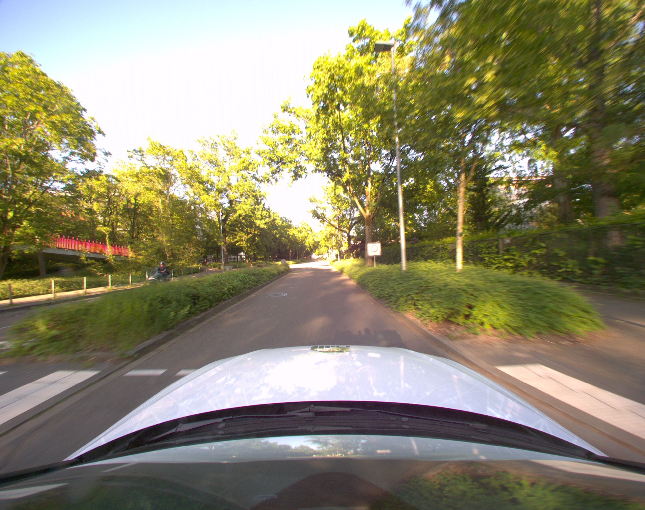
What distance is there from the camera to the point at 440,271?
597 centimetres

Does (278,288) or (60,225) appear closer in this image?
(278,288)

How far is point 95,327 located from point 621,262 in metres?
11.6

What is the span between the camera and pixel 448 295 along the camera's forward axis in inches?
187

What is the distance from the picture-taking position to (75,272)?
23598 mm

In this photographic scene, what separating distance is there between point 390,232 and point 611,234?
87.3 ft

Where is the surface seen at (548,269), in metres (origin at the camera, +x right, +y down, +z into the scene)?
(7.38, 0.52, 8.06)

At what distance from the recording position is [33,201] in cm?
1382

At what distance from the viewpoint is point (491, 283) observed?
16.4 feet

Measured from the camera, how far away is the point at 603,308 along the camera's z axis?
5240 mm

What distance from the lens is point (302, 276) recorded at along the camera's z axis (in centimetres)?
1982

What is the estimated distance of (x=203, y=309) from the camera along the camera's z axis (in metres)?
6.29

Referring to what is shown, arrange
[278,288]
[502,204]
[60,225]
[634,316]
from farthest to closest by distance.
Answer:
[502,204]
[60,225]
[278,288]
[634,316]

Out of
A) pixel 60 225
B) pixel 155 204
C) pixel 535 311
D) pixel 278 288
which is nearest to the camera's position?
pixel 535 311

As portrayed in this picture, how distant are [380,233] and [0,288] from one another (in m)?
35.4

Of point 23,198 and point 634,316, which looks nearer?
point 634,316

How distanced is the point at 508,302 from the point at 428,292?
1429mm

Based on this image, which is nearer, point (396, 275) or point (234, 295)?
point (396, 275)

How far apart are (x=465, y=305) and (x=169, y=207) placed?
32.9m

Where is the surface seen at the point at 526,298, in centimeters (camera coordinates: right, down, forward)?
(370, 82, 447)

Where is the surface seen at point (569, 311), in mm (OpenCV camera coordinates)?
(4146, 969, 4127)

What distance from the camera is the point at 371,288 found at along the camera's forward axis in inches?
343

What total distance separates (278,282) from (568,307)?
13.0 meters
